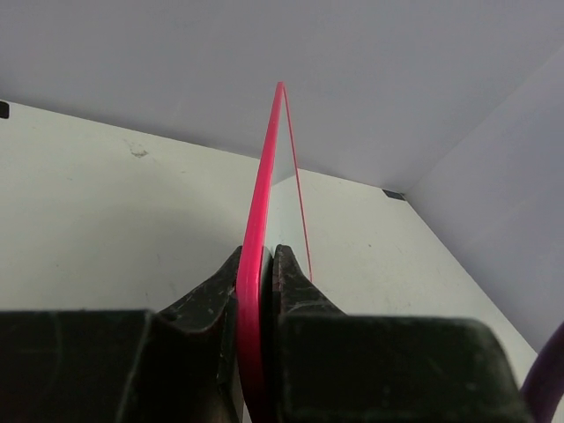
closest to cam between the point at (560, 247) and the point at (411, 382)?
point at (411, 382)
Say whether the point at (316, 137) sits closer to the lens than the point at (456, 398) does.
No
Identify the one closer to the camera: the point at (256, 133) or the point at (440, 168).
point at (256, 133)
